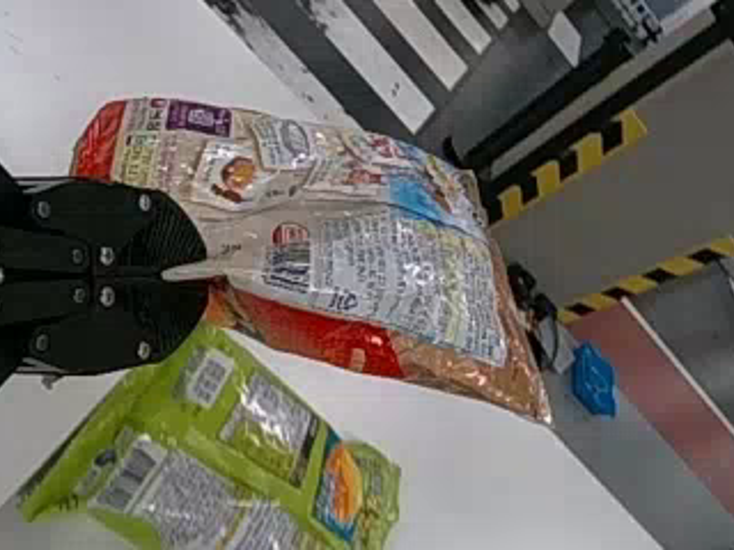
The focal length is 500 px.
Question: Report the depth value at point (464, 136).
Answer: About 2.759 m from the camera.

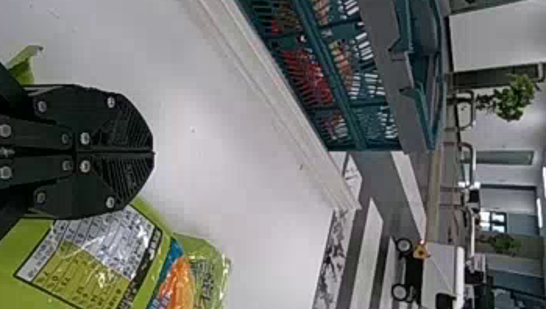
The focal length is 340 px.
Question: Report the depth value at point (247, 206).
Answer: About 0.371 m from the camera.

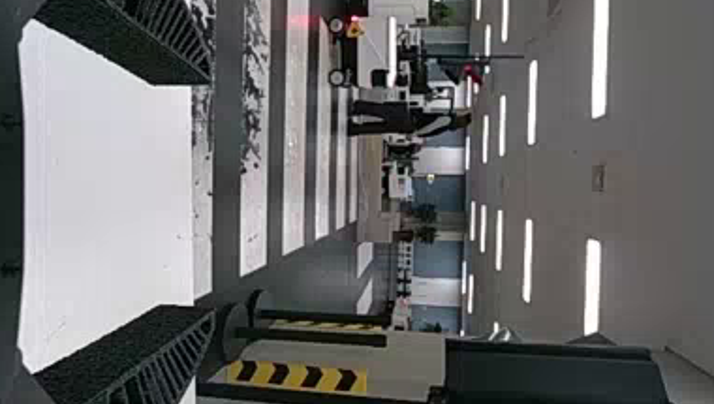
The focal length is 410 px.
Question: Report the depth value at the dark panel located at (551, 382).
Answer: About 1.390 m from the camera.

